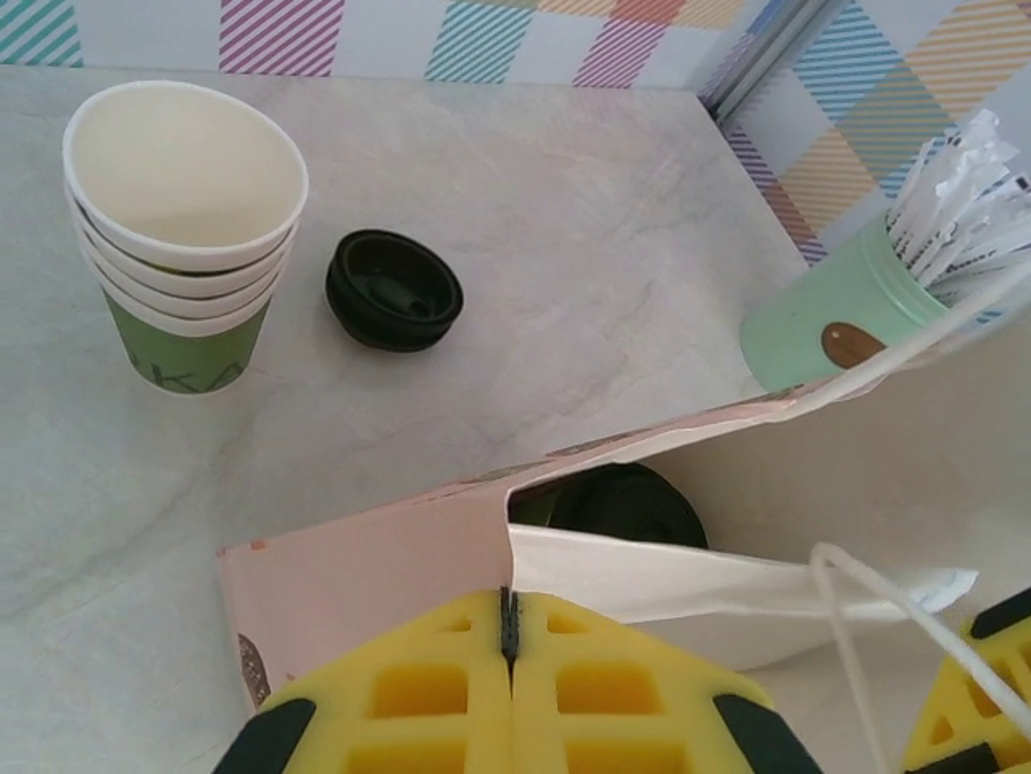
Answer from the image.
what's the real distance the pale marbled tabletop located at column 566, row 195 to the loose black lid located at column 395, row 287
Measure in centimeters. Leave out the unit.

22.5

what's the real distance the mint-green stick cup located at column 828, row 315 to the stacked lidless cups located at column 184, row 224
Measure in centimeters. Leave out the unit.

46.2

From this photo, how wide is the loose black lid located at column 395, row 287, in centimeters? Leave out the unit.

8.6

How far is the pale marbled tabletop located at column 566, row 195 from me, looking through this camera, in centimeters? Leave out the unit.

57.9

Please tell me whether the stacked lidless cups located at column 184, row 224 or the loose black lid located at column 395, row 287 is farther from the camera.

loose black lid

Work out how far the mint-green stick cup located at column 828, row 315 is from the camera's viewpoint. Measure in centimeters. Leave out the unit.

50.5

